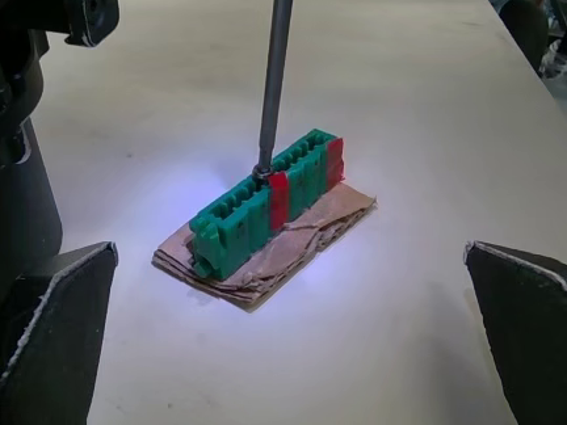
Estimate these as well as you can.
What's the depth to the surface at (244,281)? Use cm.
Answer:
That's 11.5 cm.
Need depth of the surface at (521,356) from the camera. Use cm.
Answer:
Around 8.4 cm.
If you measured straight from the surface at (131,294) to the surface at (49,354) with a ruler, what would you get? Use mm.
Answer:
Roughly 46 mm in a straight line.
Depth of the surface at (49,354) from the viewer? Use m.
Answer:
Roughly 0.066 m.
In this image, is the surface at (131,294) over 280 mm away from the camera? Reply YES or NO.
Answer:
NO
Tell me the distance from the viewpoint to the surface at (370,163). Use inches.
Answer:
6.1 in.
